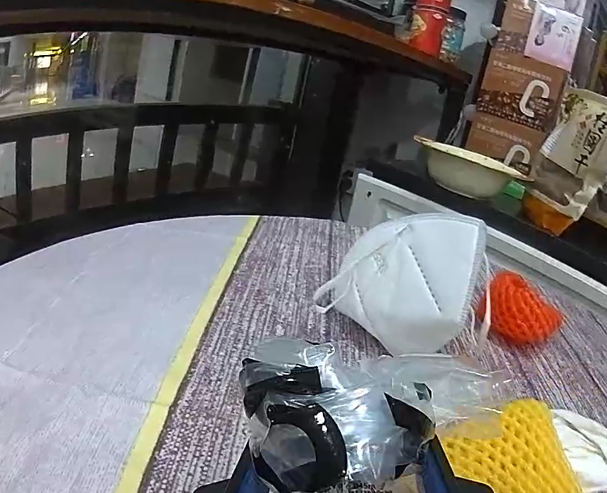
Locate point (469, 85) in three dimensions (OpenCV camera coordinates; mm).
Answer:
(409, -433, 1009)

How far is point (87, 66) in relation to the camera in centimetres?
98.4

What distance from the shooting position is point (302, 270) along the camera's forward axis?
1.316 feet

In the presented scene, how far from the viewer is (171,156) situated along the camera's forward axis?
48.47 inches

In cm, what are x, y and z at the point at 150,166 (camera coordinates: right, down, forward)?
(-44.7, -25.0, 120.9)

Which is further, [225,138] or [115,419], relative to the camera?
[225,138]

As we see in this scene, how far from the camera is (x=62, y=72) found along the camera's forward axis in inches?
37.03

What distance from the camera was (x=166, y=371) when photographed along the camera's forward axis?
0.244 m

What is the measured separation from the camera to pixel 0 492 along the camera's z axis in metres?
0.140

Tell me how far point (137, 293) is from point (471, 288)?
24.2 centimetres

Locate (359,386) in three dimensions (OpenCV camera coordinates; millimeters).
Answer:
(13, 32, 96)

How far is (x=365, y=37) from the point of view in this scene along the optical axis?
0.728 metres

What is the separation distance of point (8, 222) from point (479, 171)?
1073 millimetres

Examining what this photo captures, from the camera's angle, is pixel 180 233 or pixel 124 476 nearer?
pixel 124 476

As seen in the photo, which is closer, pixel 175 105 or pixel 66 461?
pixel 66 461

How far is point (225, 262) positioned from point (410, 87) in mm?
1023

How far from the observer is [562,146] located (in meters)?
0.641

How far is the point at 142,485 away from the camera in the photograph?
0.167 m

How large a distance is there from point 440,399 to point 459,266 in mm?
149

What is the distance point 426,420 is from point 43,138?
1130mm

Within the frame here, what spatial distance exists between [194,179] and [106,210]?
0.317m

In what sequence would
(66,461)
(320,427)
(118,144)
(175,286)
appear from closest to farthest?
1. (320,427)
2. (66,461)
3. (175,286)
4. (118,144)

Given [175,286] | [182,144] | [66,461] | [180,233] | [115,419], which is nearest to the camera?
[66,461]
